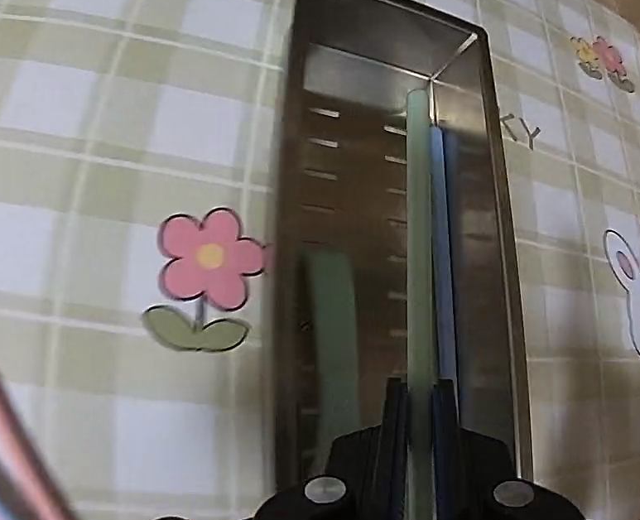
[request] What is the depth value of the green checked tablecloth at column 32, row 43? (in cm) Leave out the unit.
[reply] 18.0
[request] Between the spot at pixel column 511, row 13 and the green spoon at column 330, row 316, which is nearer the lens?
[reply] green spoon at column 330, row 316
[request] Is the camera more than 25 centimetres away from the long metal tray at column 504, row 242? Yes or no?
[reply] no
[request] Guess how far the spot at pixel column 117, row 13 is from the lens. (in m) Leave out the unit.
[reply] 0.198
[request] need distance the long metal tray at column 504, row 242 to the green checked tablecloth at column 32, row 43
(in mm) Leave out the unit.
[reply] 215
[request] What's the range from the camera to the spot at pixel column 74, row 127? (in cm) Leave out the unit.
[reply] 18.0
